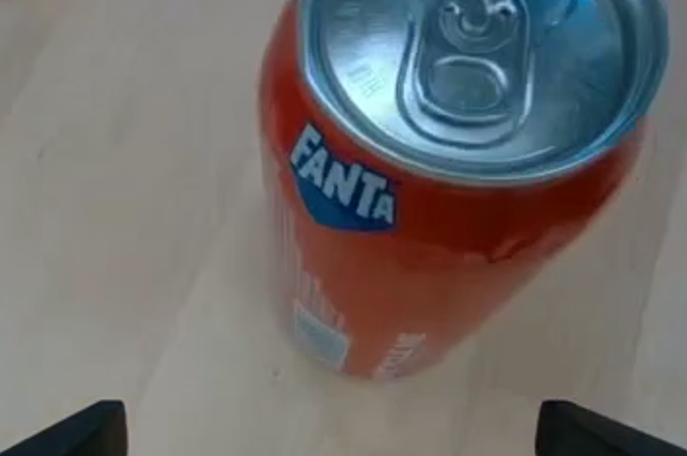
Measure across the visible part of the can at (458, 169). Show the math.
Physical size ≈ 5.9 cm
Edge pixels: (264, 169), (627, 169)
Size in the image = 627 − 264 = 363 px
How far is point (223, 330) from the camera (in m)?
0.207
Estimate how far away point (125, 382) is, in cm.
20.3
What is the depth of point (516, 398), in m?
0.198
